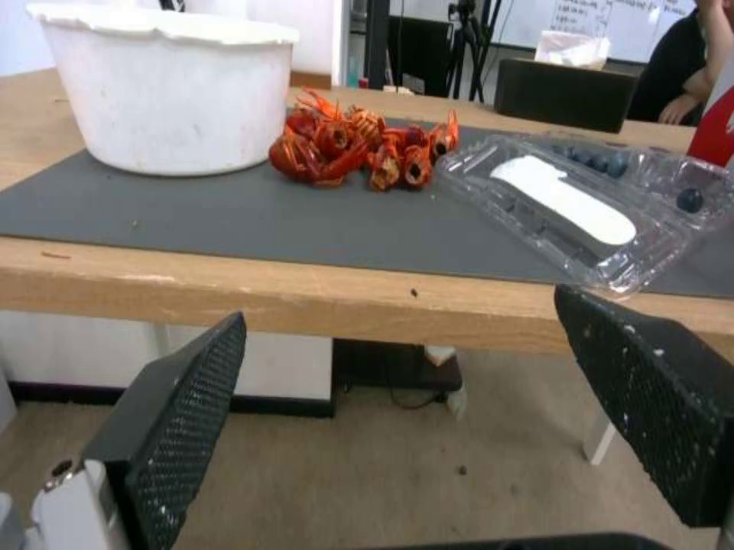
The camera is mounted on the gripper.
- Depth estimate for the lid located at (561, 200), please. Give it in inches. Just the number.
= 11.7
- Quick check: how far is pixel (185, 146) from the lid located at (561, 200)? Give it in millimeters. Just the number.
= 310
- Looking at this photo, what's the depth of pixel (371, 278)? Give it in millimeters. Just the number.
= 233
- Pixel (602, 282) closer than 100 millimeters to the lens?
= No
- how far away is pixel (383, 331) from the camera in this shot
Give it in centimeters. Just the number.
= 22.1
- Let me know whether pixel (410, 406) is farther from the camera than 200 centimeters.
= No
